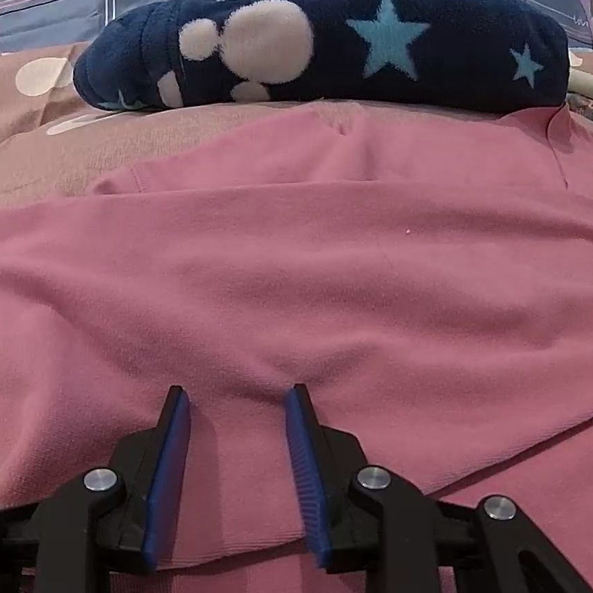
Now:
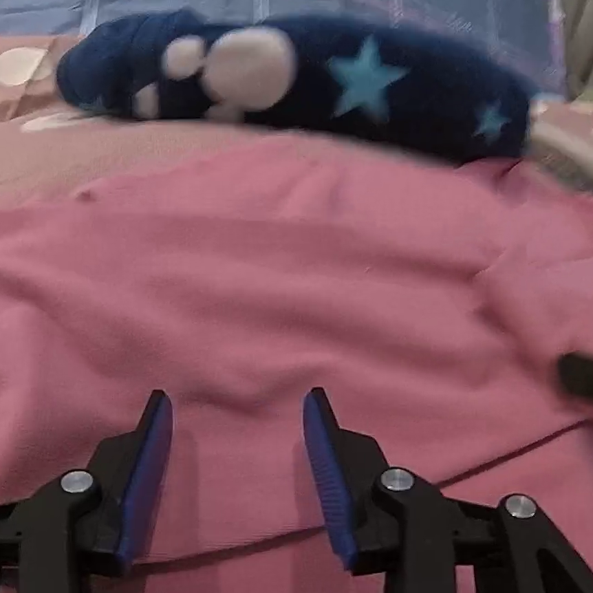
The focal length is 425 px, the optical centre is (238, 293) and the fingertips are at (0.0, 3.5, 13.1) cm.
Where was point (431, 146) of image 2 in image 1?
[466, 102]
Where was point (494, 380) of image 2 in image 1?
[559, 345]
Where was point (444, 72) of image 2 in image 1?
[468, 18]
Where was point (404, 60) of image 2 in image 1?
[423, 13]
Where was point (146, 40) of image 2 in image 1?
[157, 30]
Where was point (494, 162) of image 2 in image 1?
[535, 111]
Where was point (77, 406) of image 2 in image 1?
[99, 406]
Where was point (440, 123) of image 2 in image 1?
[473, 71]
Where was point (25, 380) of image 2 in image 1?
[45, 383]
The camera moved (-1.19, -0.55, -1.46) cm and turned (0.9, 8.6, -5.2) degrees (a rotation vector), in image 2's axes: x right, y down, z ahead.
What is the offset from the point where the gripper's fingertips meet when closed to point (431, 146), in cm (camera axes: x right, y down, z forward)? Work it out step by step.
Match in image 1: (466, 102)
Lens distortion: too large to triangulate
Estimated depth ~ 26.7 cm
Right of the camera ~ 13.7 cm
Down from the camera ~ -10.4 cm
From the fingertips = (right, down, depth) - fingertips = (13.7, -10.4, 26.7) - (0.0, 3.5, 13.1) = (13.7, -13.9, 13.6) cm
Between the fingers? no
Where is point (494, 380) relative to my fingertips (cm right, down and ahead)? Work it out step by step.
Match in image 1: (559, 345)
Lens distortion: too large to triangulate
Estimated depth ~ 14.7 cm
Right of the camera ~ 10.4 cm
Down from the camera ~ 3.5 cm
From the fingertips = (right, down, depth) - fingertips = (10.4, 3.5, 14.7) - (0.0, 3.5, 13.1) = (10.4, 0.0, 1.6) cm
Between the fingers? no
